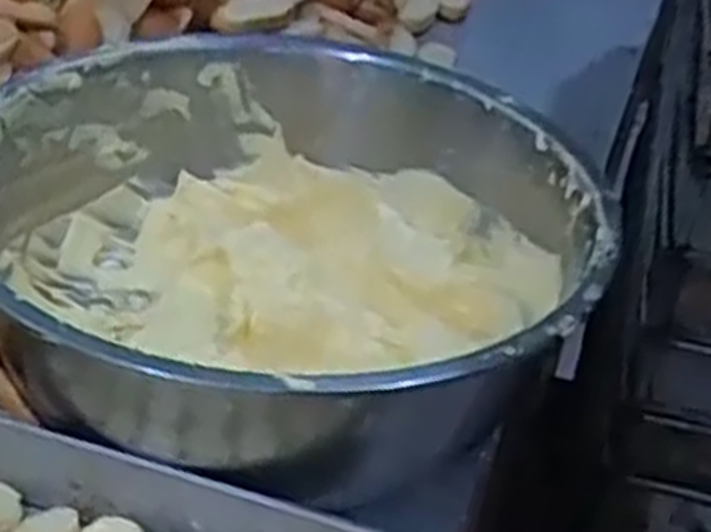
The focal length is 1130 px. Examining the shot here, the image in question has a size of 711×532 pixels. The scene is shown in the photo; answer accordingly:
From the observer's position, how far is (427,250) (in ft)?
2.573

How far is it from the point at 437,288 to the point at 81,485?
0.275m

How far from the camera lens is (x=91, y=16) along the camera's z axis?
2.795 ft

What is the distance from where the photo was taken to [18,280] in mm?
714

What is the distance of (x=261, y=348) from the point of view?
69.8 centimetres

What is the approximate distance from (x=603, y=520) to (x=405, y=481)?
0.933ft

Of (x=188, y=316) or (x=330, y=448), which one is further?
(x=188, y=316)

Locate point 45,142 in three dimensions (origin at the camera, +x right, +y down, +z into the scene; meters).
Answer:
(-0.206, -0.082, 0.737)

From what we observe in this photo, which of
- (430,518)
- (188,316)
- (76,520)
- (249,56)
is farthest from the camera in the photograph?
(249,56)

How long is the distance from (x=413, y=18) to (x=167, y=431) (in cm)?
76.0

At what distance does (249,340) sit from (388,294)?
105 mm

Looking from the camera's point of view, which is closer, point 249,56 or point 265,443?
point 265,443

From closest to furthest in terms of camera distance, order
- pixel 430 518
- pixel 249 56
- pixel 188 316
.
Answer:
pixel 430 518
pixel 188 316
pixel 249 56

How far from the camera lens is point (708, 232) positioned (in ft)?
2.262

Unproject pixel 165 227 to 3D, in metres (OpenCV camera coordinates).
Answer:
(-0.134, -0.027, 0.795)

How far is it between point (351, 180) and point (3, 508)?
361 millimetres

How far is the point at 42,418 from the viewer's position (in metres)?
0.606

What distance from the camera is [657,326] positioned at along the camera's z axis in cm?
74.3

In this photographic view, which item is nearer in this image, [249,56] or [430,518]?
[430,518]

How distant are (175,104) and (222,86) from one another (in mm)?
37

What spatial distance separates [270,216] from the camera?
2.689ft

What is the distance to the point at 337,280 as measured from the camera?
0.751 meters

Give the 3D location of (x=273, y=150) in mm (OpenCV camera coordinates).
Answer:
(-60, -86, 834)
